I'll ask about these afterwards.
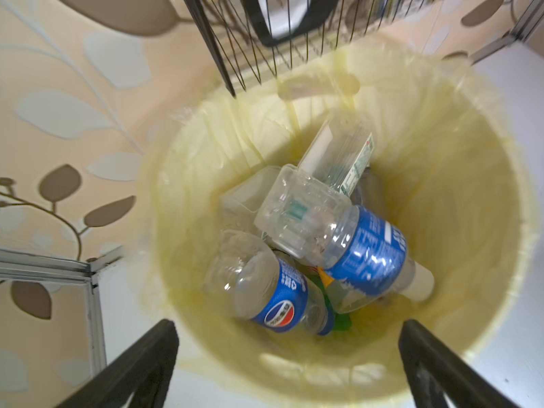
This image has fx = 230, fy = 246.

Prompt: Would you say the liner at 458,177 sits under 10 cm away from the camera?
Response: no

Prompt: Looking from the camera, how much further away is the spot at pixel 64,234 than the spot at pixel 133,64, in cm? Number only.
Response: 17.8

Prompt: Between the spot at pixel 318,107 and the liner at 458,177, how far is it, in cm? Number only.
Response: 16.4

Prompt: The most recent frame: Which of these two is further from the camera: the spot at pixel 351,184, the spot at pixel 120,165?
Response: spot at pixel 120,165

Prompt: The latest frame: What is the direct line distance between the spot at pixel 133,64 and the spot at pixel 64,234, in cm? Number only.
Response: 35.9

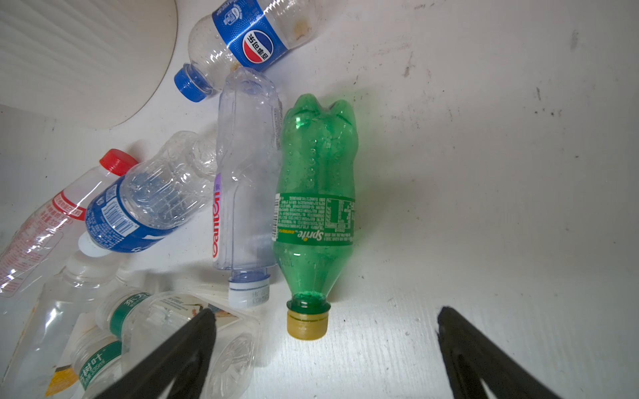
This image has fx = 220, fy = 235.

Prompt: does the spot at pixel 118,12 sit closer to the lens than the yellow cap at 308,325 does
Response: no

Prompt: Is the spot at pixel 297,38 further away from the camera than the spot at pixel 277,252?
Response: yes

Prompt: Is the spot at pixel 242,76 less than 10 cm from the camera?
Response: no

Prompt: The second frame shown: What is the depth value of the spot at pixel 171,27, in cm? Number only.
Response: 27.5

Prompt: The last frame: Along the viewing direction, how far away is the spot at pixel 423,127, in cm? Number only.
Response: 18.6

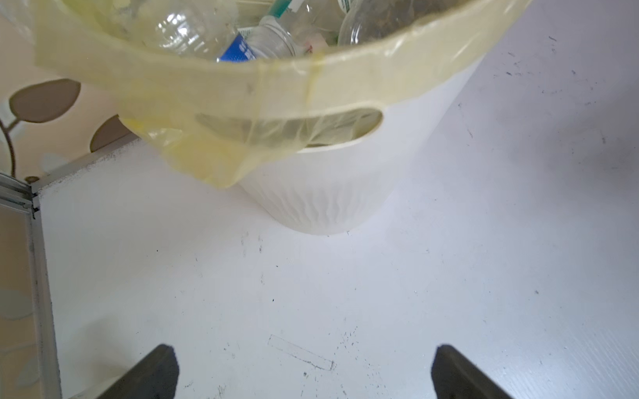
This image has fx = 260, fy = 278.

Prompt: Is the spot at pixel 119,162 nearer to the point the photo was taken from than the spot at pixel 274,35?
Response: no

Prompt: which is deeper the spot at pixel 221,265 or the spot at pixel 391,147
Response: spot at pixel 221,265

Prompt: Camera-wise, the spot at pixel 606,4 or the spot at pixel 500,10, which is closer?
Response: spot at pixel 500,10

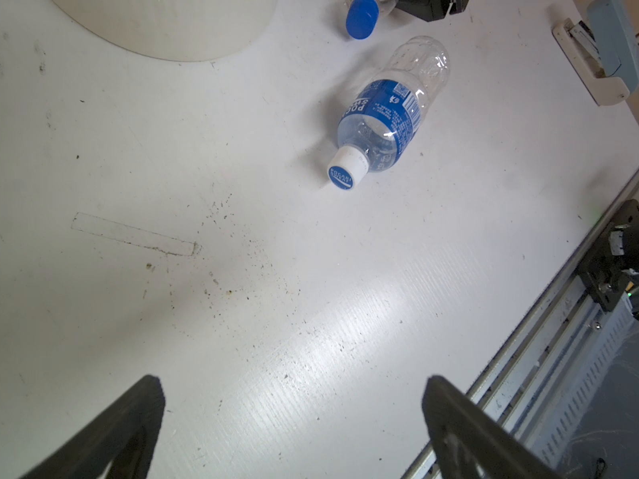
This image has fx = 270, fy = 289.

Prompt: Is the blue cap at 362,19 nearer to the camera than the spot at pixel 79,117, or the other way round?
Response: spot at pixel 79,117

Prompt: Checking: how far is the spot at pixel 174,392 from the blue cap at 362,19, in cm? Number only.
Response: 36.6

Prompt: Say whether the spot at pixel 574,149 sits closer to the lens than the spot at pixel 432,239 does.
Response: no

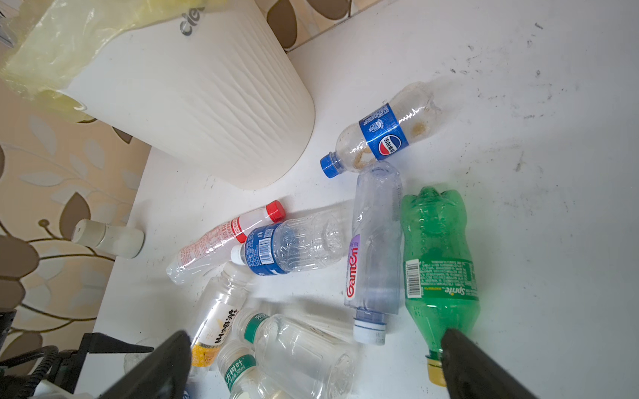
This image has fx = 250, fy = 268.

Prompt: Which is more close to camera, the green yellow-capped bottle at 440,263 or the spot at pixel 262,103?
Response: green yellow-capped bottle at 440,263

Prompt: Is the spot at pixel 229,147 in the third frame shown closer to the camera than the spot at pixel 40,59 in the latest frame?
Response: yes

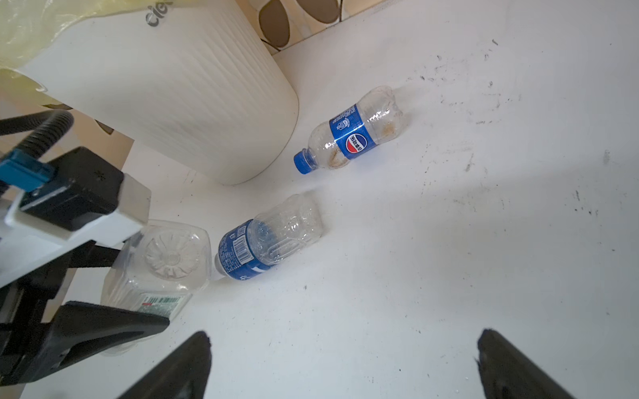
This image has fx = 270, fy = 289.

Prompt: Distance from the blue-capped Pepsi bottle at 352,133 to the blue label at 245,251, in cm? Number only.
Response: 18.7

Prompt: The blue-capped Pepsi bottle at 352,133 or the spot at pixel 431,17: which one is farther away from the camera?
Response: spot at pixel 431,17

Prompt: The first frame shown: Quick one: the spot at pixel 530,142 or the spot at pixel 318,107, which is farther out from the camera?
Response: spot at pixel 530,142

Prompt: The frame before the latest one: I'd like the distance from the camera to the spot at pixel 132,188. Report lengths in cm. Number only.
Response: 74.1

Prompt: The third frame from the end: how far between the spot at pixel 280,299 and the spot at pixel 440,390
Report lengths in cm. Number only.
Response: 15.8

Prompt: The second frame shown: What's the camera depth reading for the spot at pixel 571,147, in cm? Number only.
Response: 15.7

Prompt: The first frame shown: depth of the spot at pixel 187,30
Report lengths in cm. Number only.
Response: 28.2

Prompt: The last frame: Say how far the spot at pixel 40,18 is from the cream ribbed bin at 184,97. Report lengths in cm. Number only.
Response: 11.7

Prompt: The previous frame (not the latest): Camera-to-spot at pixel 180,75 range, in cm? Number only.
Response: 25.4

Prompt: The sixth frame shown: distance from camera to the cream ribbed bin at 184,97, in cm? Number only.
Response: 33.3

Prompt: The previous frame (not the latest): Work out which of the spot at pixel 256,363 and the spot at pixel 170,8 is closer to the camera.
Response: spot at pixel 170,8

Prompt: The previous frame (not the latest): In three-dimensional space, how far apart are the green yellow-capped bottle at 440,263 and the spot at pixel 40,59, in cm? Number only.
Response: 36.8

